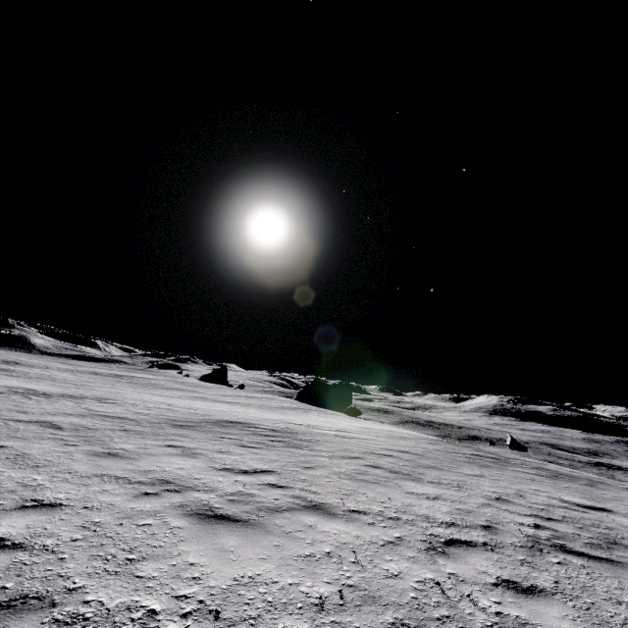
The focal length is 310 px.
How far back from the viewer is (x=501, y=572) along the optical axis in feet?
13.2

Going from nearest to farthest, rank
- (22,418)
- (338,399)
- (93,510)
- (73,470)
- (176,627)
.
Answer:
(176,627) < (93,510) < (73,470) < (22,418) < (338,399)

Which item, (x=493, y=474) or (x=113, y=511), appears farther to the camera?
(x=493, y=474)

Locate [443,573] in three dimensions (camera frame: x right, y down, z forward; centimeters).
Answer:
(155, 313, 378)

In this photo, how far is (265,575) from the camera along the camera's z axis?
3283 mm

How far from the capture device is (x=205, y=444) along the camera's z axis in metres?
9.60

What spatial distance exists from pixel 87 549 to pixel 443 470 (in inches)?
401

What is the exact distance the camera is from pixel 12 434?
8078mm

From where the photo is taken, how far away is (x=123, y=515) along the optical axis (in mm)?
4223

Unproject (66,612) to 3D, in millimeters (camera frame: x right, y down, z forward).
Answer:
(-1946, 2347, 2467)

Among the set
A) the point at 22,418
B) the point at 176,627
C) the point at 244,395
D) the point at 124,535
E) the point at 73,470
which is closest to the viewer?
the point at 176,627

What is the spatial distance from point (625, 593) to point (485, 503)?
10.4 ft

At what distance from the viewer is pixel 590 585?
404 centimetres

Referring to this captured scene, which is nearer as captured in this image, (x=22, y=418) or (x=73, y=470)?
(x=73, y=470)

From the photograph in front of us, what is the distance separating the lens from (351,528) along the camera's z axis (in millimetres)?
4742

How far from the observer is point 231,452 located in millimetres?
8875

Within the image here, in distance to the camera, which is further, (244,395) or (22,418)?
(244,395)

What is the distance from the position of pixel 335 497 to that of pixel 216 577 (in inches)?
131

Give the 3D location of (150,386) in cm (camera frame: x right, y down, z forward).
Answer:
(-2478, 1094, 4762)

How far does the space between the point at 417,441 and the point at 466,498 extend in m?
13.9

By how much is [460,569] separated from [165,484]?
4805 mm

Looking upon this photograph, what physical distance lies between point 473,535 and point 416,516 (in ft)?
2.99

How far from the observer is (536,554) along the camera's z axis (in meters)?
4.70
